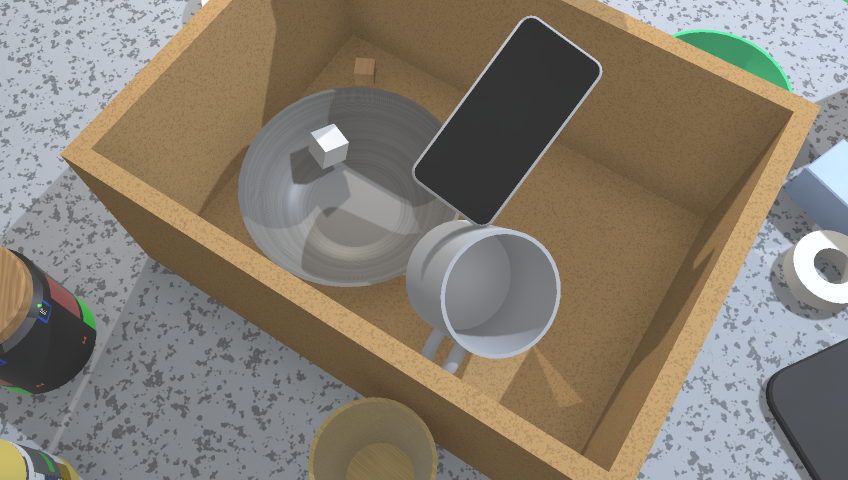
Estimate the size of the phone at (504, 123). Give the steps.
Real size ≈ 13.9 cm
Endpoints: (446, 203), (567, 39)
Size in the image = √((567 − 446)² + (203 − 39)²) = 204 px
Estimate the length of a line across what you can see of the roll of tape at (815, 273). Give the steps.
Real size ≈ 6.4 cm
Endpoints: (815, 231), (815, 307)
Size in the image = 307 − 231 = 76 px
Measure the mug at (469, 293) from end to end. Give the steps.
Real size ≈ 11.0 cm
Endpoints: (413, 306), (558, 273)
Size in the image = √((558 − 413)² + (306 − 273)²) = 149 px
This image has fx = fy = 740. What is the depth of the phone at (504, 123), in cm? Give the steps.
Depth = focal length × real size / size in the image = 740 × 13.9 / 204 = 50.4 cm
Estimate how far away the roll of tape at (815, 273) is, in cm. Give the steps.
Depth = focal length × real size / size in the image = 740 × 6.4 / 76 = 62.3 cm
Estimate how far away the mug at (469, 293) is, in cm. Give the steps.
Depth = focal length × real size / size in the image = 740 × 11.0 / 149 = 54.6 cm
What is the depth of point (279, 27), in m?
0.600
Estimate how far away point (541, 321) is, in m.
0.528
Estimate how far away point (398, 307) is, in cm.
61.0
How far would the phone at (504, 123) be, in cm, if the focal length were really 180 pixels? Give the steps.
Depth = focal length × real size / size in the image = 180 × 13.9 / 204 = 12.3 cm
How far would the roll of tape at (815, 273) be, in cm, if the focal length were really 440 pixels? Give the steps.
Depth = focal length × real size / size in the image = 440 × 6.4 / 76 = 37.1 cm
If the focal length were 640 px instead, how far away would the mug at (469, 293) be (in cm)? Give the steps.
Depth = focal length × real size / size in the image = 640 × 11.0 / 149 = 47.2 cm
